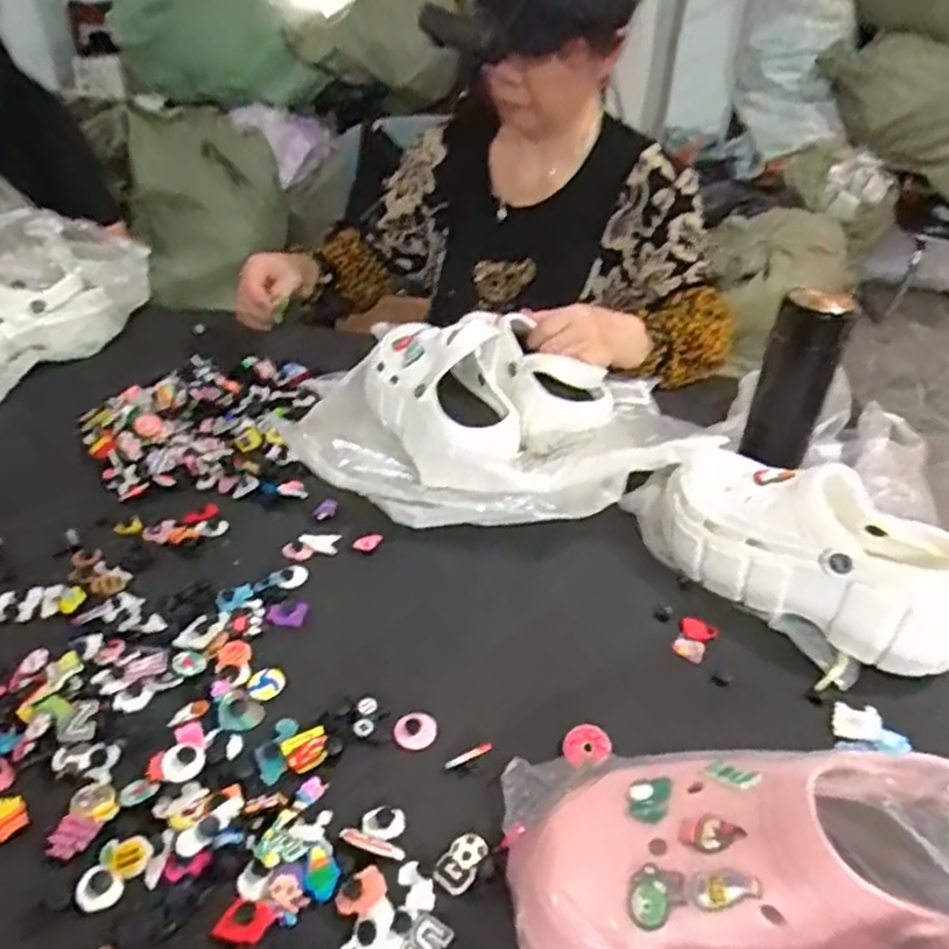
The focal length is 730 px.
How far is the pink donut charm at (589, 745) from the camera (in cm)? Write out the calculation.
Opposite edges: (561, 745), (612, 745)
Physical size: about 3.3 cm
Apparent size = 612 - 561 = 51 px
Distance from the camera = focal length * physical size / apparent size = 730 * 3.3 / 51 = 47.2 cm
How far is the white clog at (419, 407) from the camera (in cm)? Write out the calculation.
Opposite edges: (474, 313), (474, 491)
Physical size: about 18.3 cm
Apparent size = 491 - 313 = 178 px
Distance from the camera = focal length * physical size / apparent size = 730 * 18.3 / 178 = 75.1 cm
